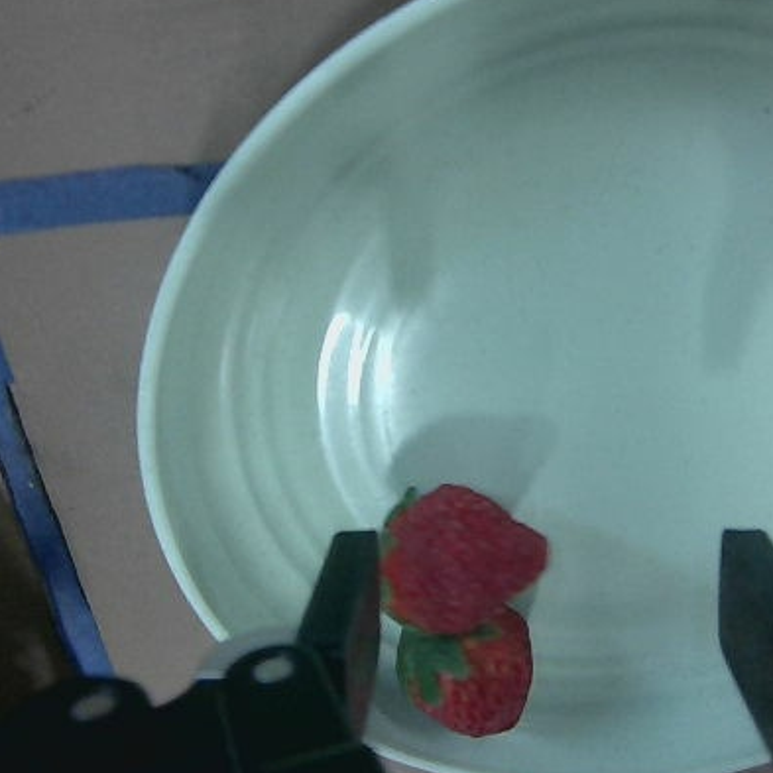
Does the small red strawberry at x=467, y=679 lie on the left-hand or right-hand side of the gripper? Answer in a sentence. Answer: To bring the tool in line with the small red strawberry at x=467, y=679, nudge it left.
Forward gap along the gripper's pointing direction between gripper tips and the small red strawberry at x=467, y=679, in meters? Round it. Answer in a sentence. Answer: Depth-wise, along the approach, the small red strawberry at x=467, y=679 lies in front of the fingers by 0.04 meters.
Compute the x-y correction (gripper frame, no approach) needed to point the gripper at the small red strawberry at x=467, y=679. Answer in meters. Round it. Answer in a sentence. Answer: To center the small red strawberry at x=467, y=679 on the tool axis, the gripper moves 0.02 meters left and 0.04 meters down.
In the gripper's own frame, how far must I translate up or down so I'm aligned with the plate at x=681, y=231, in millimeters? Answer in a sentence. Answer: The up/down move of the end effector in its own frame that lines it up with the plate at x=681, y=231 is 56 millimeters up.
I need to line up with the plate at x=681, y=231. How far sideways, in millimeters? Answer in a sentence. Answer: Centering the tool tip on the plate at x=681, y=231 calls for a sideways translation of 26 millimeters right.
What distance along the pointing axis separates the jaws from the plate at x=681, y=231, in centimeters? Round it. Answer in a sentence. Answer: The forward distance from the fingertips along the gripper's axis to the plate at x=681, y=231 is 3 centimeters.
